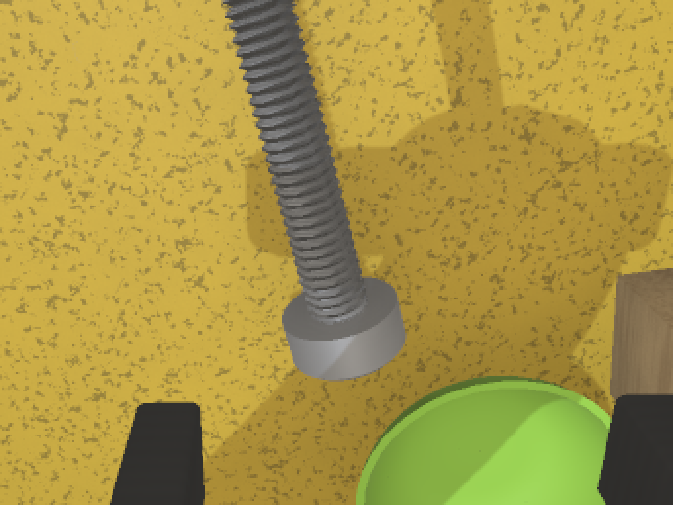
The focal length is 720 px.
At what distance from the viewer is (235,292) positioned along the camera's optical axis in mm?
248

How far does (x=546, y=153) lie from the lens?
0.782 feet

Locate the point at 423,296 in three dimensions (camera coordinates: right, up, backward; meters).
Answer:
(0.030, -0.015, -0.256)

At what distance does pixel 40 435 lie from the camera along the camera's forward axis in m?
0.26

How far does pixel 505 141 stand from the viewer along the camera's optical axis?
0.23 meters

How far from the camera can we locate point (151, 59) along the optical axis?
213 millimetres

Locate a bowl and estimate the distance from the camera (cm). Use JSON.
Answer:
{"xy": [486, 486], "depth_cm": 29.0}

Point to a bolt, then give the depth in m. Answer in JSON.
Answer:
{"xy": [308, 190], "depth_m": 0.205}

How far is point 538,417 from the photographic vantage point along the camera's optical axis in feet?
0.91

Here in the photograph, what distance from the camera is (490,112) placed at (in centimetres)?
23.1

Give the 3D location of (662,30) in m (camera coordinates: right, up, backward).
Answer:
(0.099, 0.067, -0.225)

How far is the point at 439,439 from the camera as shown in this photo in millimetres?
278
